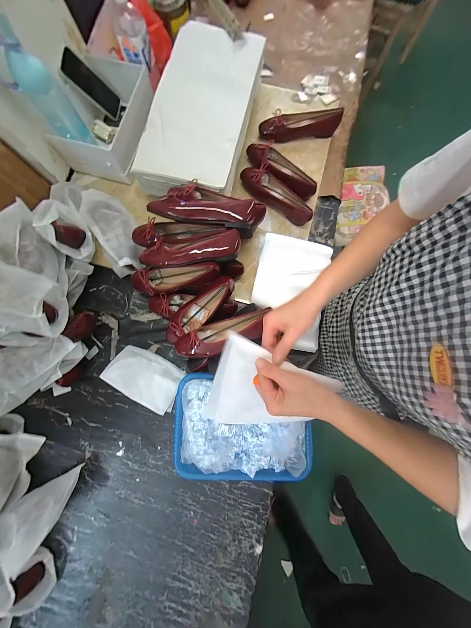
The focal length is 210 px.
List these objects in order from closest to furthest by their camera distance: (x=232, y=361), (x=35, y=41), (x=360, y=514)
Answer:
(x=232, y=361) → (x=35, y=41) → (x=360, y=514)

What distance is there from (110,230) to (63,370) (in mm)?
397

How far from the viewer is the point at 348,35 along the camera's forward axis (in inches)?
32.31

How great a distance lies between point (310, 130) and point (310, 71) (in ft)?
0.950

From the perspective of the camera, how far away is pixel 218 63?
1.965ft

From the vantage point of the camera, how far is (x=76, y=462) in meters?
0.572

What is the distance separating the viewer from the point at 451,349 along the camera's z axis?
189mm

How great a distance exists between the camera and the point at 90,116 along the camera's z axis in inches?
25.82

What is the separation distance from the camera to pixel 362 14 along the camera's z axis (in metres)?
0.833

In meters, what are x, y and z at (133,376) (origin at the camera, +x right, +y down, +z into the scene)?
(-0.275, 0.168, 0.571)

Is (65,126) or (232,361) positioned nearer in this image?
(232,361)

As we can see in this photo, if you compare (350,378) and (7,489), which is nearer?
(350,378)

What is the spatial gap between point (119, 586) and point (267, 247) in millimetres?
962

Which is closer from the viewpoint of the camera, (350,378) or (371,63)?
(350,378)

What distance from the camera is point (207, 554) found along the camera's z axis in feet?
1.769

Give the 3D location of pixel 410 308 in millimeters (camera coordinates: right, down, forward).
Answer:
(194, -7, 234)

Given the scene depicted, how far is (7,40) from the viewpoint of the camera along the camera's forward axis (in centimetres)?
40.4

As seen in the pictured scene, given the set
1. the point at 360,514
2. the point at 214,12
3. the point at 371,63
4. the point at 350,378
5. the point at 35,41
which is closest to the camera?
the point at 350,378

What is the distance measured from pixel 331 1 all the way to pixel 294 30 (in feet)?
0.580

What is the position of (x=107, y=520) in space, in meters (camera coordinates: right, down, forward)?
(-0.332, 0.538, 0.549)

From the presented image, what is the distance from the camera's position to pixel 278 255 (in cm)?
62.6

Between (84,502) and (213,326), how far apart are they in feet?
1.889

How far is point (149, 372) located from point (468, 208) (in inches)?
25.65
